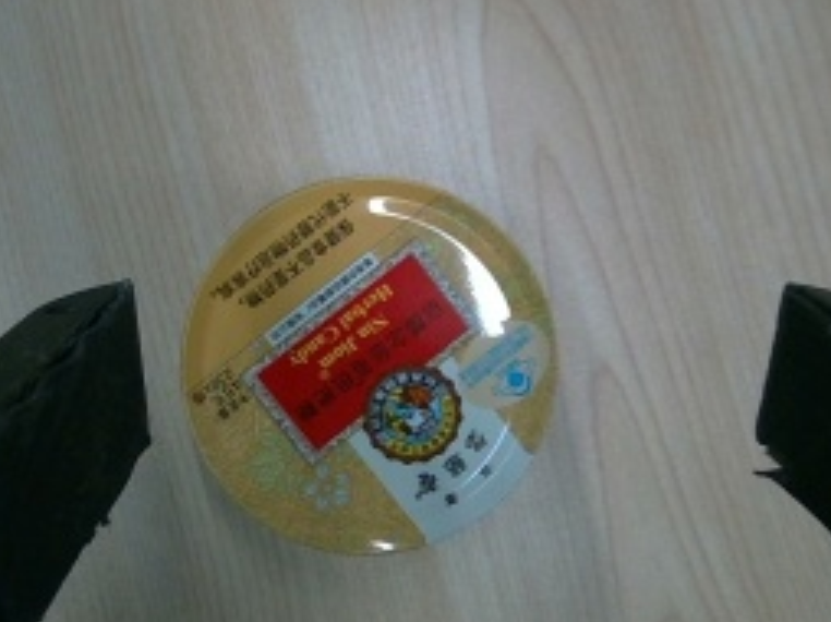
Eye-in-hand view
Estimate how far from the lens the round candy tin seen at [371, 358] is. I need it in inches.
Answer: About 5.1in.
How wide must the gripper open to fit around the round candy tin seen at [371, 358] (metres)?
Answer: About 0.067m.
